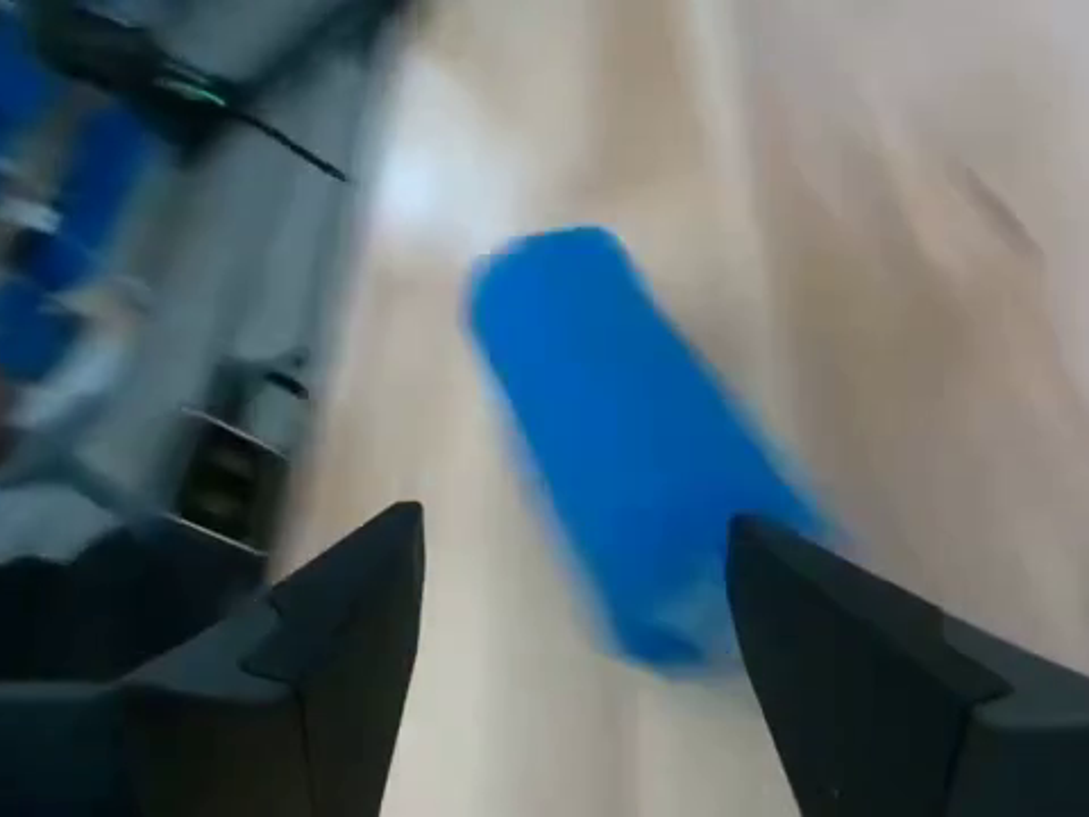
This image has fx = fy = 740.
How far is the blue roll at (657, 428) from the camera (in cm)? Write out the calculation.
True size ≈ 4.1 cm
Opposite edges: (546, 484), (725, 395)
Size in pixels = √((725 − 546)² + (484 − 395)²) = 200 px
Depth = focal length × true size / size in pixels = 740 × 4.1 / 200 = 15.2 cm
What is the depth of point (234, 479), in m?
0.265
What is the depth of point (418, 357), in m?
0.287
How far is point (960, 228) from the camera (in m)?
0.173
